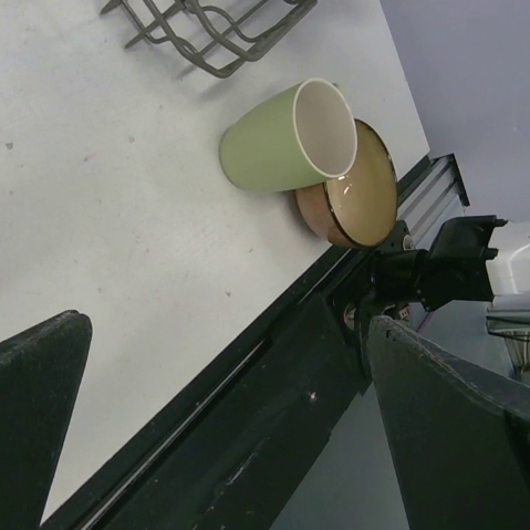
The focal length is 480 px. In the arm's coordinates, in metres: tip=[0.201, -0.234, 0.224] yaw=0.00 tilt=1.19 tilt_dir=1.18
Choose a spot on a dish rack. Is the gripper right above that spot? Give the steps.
Dish rack: at (220, 39)
Spot straight below the gripper: (6, 333)
Offset right in the picture ~ 0.099 m
Offset up in the picture ~ 0.207 m
Picture right, in the arm's axes = (cos(yaw), sin(yaw)) = (cos(0.00), sin(0.00)) = (1.000, 0.000)
Picture up, in the arm's axes = (-sin(yaw), cos(yaw)) = (0.000, 1.000)
Move = offset right * picture right + offset up * picture up = 0.099 * (1.000, 0.000) + 0.207 * (0.000, 1.000) = (0.099, 0.207) m
New position = tip + move = (0.201, -0.234) + (0.099, 0.207) = (0.300, -0.027) m
Distance to move = sqrt(0.099**2 + 0.207**2) = 0.229 m
Lined up (within 0.02 m)? 0.229 >= 0.02, so no
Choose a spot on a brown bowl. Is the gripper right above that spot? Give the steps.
Brown bowl: at (347, 205)
Spot straight below the gripper: (6, 333)
Offset right in the picture ~ 0.320 m
Offset up in the picture ~ 0.142 m
Picture right, in the arm's axes = (cos(yaw), sin(yaw)) = (cos(0.00), sin(0.00)) = (1.000, 0.000)
Picture up, in the arm's axes = (-sin(yaw), cos(yaw)) = (0.000, 1.000)
Move = offset right * picture right + offset up * picture up = 0.320 * (1.000, 0.000) + 0.142 * (0.000, 1.000) = (0.320, 0.142) m
New position = tip + move = (0.201, -0.234) + (0.320, 0.142) = (0.521, -0.092) m
Distance to move = sqrt(0.320**2 + 0.142**2) = 0.350 m
Lined up (within 0.02 m)? 0.350 >= 0.02, so no
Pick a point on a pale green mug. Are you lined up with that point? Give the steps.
Pale green mug: at (289, 143)
Spot straight below the gripper: (6, 333)
Offset right in the picture ~ 0.162 m
Offset up in the picture ~ 0.146 m
Picture right, in the arm's axes = (cos(yaw), sin(yaw)) = (cos(0.00), sin(0.00)) = (1.000, 0.000)
Picture up, in the arm's axes = (-sin(yaw), cos(yaw)) = (0.000, 1.000)
Move = offset right * picture right + offset up * picture up = 0.162 * (1.000, 0.000) + 0.146 * (0.000, 1.000) = (0.162, 0.146) m
New position = tip + move = (0.201, -0.234) + (0.162, 0.146) = (0.363, -0.088) m
Distance to move = sqrt(0.162**2 + 0.146**2) = 0.218 m
Lined up (within 0.02 m)? 0.218 >= 0.02, so no
